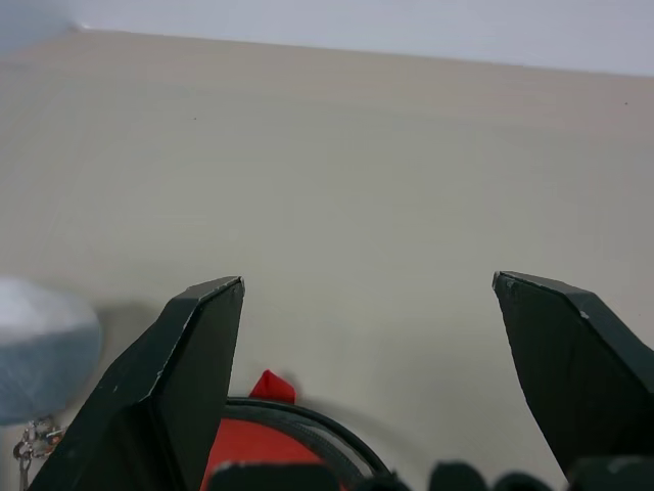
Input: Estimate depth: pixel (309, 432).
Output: Approximately 17.4 cm.
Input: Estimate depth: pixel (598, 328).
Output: Approximately 6.8 cm.
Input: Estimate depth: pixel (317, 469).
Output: Approximately 5.0 cm.
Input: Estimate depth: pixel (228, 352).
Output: Approximately 9.1 cm.
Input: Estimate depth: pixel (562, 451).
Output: Approximately 7.4 cm.
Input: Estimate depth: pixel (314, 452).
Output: Approximately 16.9 cm.
